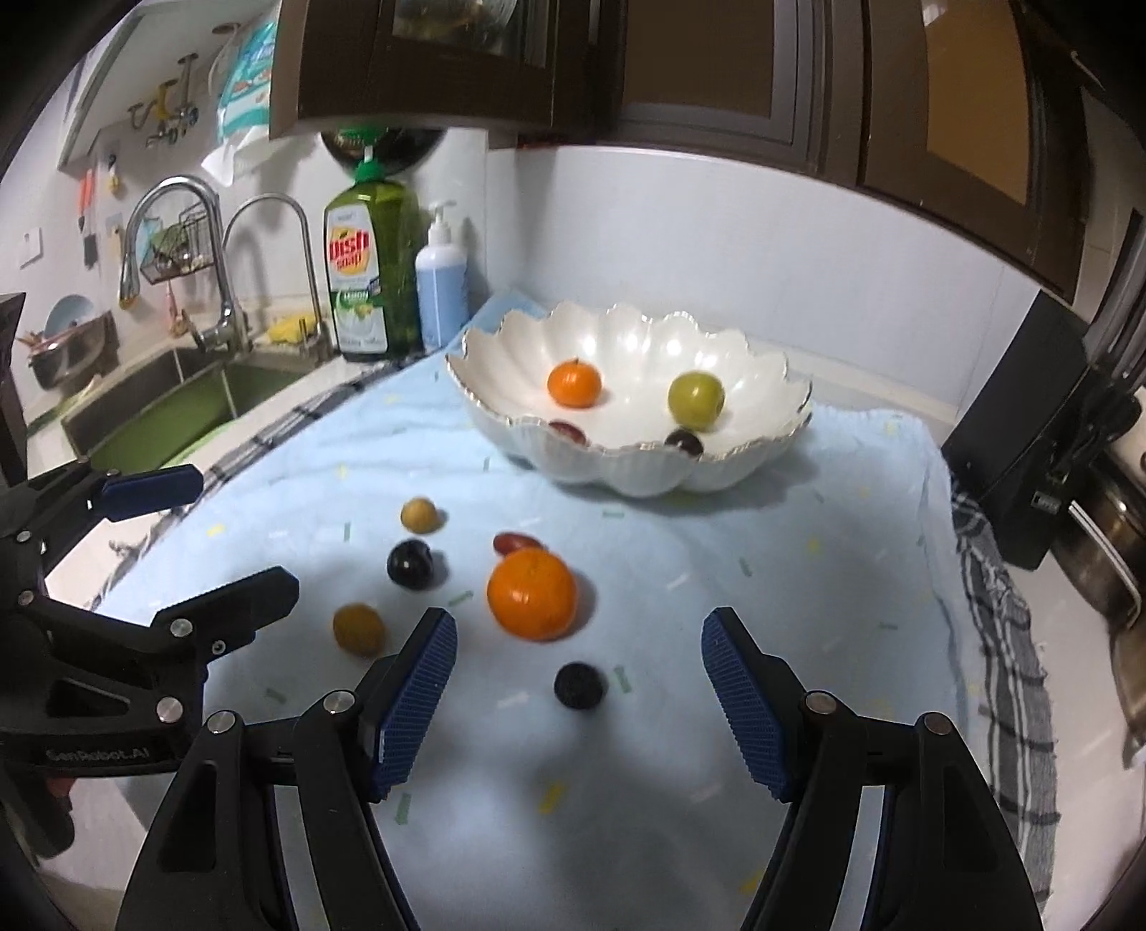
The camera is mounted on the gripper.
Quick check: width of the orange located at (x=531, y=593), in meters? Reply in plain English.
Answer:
The orange located at (x=531, y=593) has a width of 0.042 meters.
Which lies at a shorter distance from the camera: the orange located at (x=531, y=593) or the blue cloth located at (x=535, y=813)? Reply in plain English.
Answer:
Of the orange located at (x=531, y=593) and the blue cloth located at (x=535, y=813), nearest the camera position is the blue cloth.
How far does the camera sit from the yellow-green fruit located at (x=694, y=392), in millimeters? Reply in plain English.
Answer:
The yellow-green fruit located at (x=694, y=392) lies at roughly 336 millimeters from the camera.
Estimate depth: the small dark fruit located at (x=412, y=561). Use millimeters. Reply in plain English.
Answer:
The range from the camera to the small dark fruit located at (x=412, y=561) is 218 millimeters.
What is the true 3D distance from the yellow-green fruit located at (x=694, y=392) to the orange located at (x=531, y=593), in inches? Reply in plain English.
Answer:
From the yellow-green fruit located at (x=694, y=392) to the orange located at (x=531, y=593) it is 8.6 inches.
